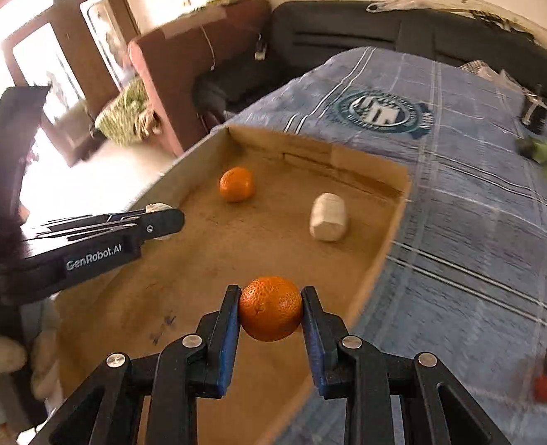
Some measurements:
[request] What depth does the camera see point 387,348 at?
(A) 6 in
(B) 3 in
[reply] A
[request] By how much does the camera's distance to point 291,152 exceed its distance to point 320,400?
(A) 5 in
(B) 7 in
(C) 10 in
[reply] A
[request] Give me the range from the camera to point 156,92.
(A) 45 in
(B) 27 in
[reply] A
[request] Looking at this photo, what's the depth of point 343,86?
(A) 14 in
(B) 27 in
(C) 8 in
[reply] A
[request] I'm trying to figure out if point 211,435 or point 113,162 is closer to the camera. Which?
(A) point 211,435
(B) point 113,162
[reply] A
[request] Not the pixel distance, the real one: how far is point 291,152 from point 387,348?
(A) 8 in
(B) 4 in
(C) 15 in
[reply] A
